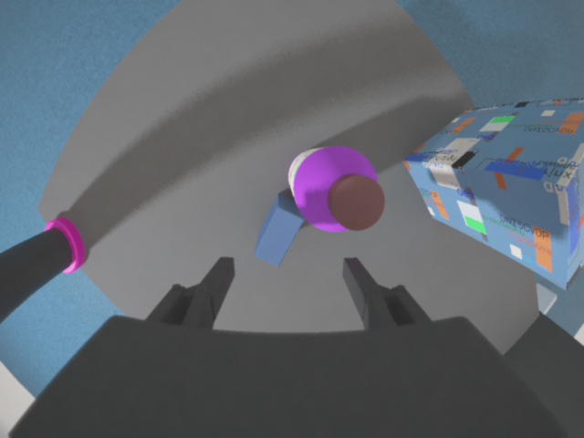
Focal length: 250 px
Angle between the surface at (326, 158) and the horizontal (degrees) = 60
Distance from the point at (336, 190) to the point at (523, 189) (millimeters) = 130
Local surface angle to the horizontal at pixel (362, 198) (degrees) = 0
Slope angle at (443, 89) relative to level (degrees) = 0
